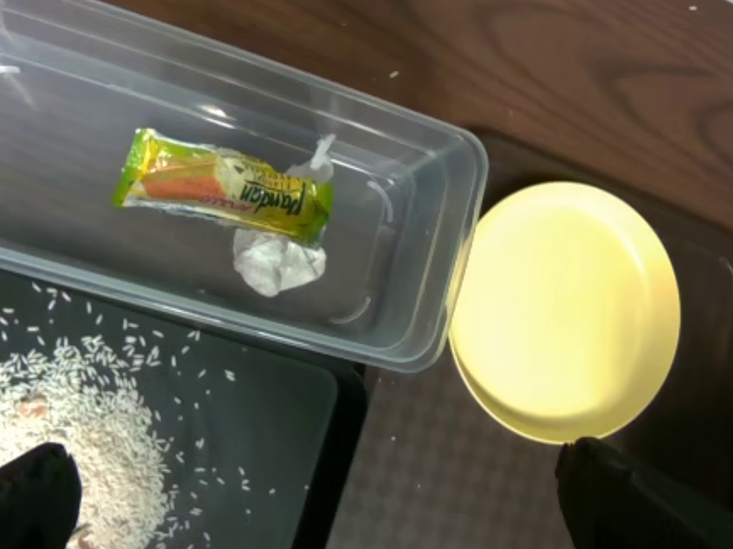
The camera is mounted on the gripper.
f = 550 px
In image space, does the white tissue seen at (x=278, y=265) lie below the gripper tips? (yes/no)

no

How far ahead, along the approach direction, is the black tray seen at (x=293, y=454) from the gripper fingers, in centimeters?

around 21.1 centimeters

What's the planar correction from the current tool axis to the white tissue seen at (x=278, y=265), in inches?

left by 0.9 inches; down by 2.9 inches

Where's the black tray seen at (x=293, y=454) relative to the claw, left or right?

left

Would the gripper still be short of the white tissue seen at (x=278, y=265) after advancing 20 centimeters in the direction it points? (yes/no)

yes

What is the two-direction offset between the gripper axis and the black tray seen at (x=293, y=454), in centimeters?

left by 1.3 centimeters; down by 20.1 centimeters

